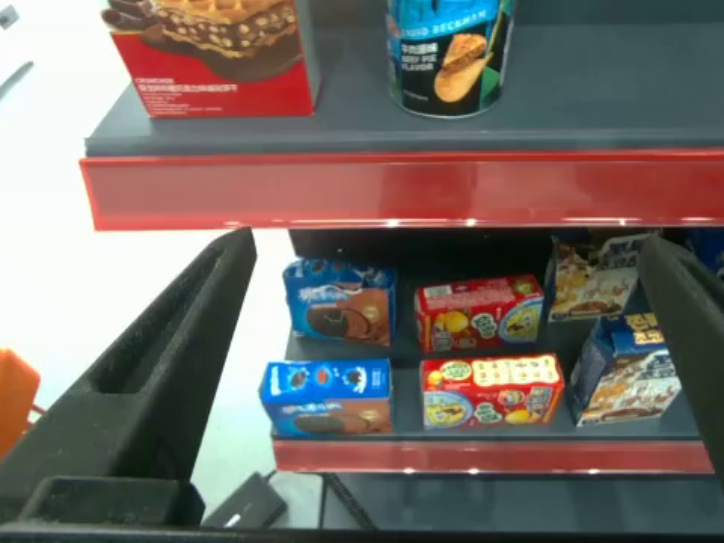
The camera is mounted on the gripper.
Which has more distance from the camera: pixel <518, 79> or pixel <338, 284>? Pixel <338, 284>
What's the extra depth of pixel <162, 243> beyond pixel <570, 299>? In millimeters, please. About 1055 millimeters
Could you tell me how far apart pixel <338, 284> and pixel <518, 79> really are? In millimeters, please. About 374 millimeters
